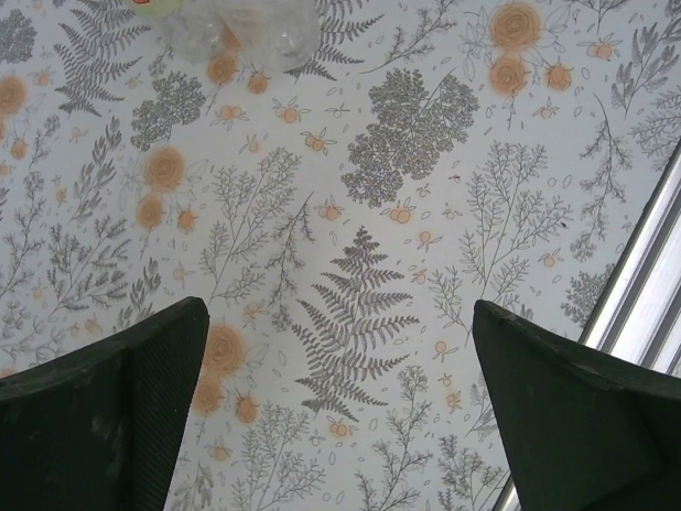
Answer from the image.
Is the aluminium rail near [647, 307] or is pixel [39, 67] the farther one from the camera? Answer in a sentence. Pixel [39, 67] is farther.
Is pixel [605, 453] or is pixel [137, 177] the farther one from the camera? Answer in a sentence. Pixel [137, 177] is farther.
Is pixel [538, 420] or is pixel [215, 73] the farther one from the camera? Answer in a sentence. Pixel [215, 73] is farther.
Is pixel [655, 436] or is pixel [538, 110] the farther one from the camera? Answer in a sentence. Pixel [538, 110] is farther.
